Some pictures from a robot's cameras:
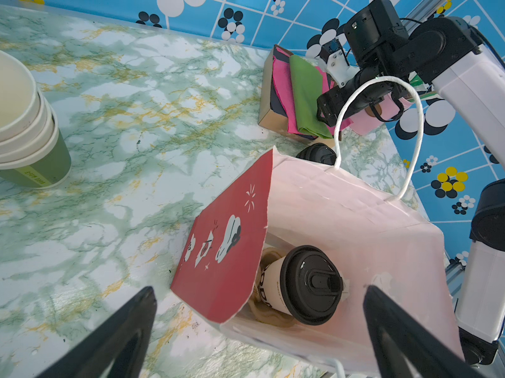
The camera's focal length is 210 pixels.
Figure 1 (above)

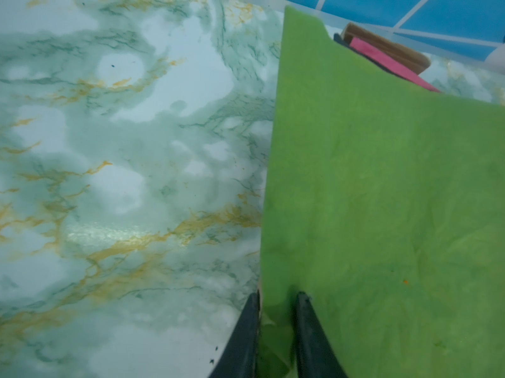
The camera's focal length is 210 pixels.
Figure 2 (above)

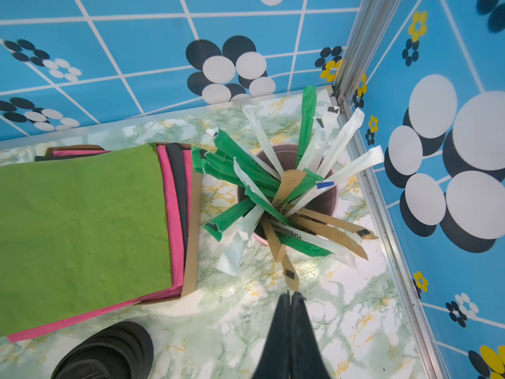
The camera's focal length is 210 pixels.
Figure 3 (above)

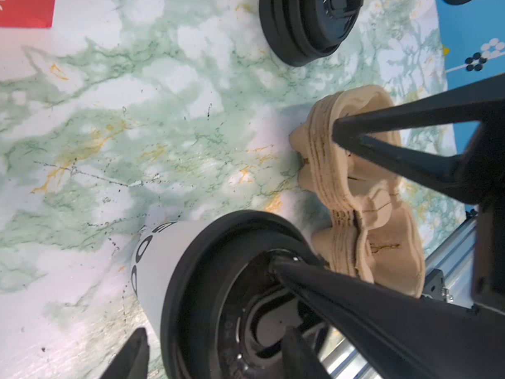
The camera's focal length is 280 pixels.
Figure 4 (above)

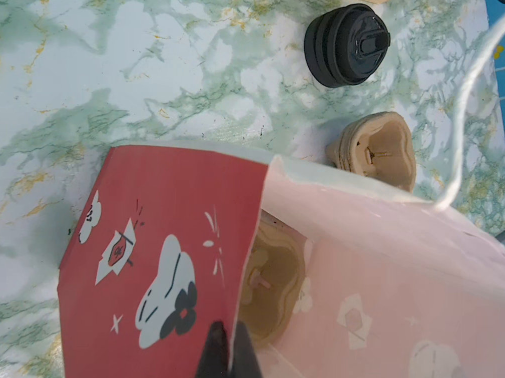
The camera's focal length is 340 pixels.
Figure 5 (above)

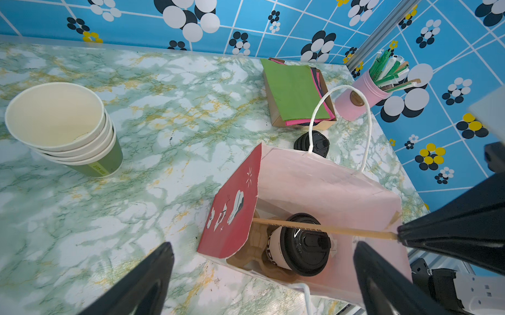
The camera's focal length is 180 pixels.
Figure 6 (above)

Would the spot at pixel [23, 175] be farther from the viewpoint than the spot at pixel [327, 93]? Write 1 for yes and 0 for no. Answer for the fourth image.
0

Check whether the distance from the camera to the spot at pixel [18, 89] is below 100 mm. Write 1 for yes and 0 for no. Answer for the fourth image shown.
0

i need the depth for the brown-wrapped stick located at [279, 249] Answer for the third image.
170 mm from the camera.

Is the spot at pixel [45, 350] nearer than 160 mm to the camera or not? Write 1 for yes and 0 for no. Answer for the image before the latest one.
0

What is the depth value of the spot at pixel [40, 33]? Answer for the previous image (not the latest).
That's 260 mm.

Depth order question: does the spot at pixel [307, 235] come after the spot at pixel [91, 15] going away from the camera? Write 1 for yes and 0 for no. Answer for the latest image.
0

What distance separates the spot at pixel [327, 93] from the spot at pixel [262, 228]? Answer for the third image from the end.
Roughly 263 mm in a straight line.

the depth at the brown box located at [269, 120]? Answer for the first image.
Around 469 mm.

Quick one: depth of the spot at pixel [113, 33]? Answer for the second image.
Somewhere near 153 mm.

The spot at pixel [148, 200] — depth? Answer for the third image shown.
334 mm.

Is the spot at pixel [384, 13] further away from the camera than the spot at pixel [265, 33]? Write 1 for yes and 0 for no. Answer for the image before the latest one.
1

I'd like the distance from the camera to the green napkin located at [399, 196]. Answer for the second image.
Somewhere near 117 mm.

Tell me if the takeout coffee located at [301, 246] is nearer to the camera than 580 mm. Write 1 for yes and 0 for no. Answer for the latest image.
1

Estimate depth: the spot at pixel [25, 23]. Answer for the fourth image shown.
It's about 150 mm away.

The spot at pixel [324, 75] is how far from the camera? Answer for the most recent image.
Estimated at 724 mm.

